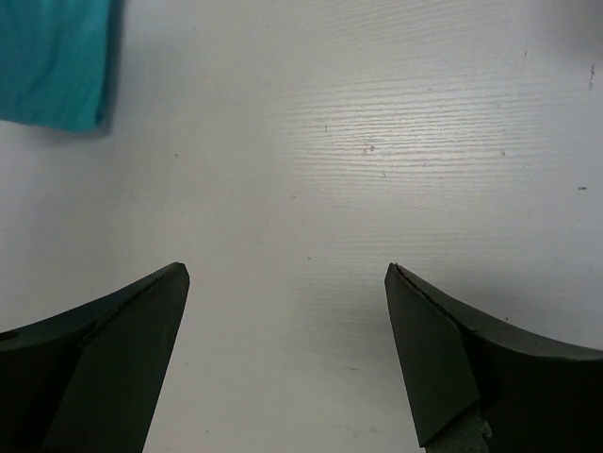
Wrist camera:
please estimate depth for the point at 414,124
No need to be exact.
Close to 0.27 meters.
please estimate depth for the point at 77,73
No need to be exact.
Close to 0.36 meters.
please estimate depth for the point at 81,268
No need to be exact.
Close to 0.42 meters.
